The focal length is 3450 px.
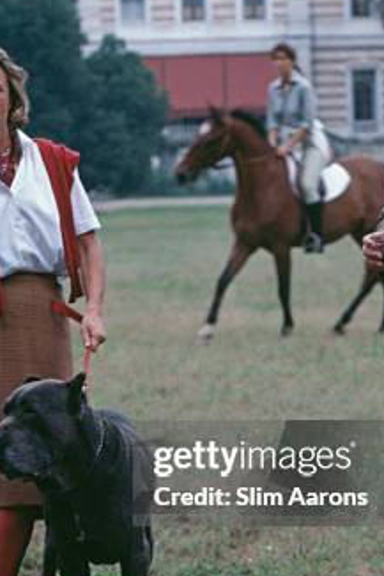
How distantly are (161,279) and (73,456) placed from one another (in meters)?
31.4

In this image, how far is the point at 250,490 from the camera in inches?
408

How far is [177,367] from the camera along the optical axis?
79.2ft

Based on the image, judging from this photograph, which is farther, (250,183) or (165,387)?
(250,183)

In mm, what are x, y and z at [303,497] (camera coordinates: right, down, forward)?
(336, 630, 10399)

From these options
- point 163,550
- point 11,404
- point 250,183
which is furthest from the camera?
point 250,183

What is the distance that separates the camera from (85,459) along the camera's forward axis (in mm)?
9897

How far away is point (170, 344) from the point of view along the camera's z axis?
27195 mm

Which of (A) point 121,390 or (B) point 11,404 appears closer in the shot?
(B) point 11,404

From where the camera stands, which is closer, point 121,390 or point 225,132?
point 121,390

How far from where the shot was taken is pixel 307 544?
13580 mm

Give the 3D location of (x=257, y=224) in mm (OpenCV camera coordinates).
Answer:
(540, -525, 28428)

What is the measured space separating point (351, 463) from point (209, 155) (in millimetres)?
18595

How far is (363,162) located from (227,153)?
9.72 feet

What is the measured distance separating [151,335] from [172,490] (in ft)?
59.4

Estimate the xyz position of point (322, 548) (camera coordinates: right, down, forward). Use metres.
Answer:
(0.51, 1.01, 13.40)

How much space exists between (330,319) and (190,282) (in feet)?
30.1

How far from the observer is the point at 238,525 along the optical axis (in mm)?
13976

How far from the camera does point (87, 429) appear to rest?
9831mm

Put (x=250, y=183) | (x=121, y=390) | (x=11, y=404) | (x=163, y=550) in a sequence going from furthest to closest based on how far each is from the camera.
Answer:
(x=250, y=183) > (x=121, y=390) > (x=163, y=550) > (x=11, y=404)

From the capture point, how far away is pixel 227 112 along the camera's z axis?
1135 inches

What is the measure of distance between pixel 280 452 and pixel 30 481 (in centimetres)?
85

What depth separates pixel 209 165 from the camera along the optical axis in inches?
1142
